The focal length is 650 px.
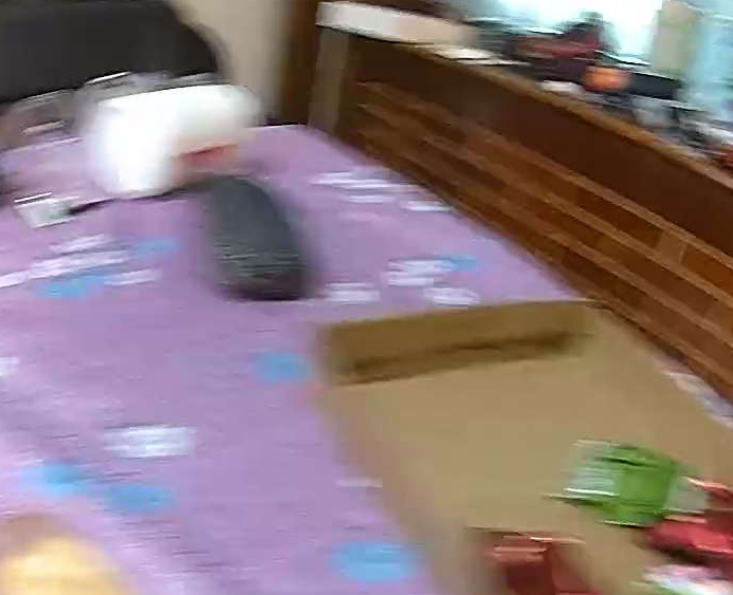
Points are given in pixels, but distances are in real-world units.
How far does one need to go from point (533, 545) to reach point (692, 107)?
96.0 centimetres

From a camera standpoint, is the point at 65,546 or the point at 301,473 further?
the point at 301,473

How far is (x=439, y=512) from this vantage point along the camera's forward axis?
10.59 inches

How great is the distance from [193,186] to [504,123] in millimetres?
730

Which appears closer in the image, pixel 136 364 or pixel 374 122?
pixel 136 364

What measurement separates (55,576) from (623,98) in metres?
1.070

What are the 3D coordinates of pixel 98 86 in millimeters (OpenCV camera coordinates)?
(-544, -479, 1263)

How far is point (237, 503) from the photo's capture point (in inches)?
9.87

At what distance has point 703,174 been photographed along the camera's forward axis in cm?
85.7

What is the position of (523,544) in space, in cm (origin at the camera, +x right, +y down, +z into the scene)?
(5.9, 8.8, 22.2)

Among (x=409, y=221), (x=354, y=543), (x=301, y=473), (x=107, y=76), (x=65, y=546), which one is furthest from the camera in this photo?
(x=107, y=76)

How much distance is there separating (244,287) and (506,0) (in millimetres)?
1218

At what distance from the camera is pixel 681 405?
35.0 cm

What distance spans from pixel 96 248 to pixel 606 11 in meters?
1.110

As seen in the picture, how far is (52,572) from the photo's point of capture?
0.194 m

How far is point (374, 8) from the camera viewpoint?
4.239ft

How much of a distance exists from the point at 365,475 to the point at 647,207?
817 mm

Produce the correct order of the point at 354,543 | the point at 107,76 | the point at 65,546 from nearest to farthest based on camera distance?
the point at 65,546 → the point at 354,543 → the point at 107,76

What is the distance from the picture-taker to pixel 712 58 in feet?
3.207

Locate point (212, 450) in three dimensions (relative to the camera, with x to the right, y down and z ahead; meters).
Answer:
(-0.068, 0.066, 0.274)

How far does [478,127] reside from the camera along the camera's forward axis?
1161mm

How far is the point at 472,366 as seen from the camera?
375 millimetres

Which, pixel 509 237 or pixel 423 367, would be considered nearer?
pixel 423 367
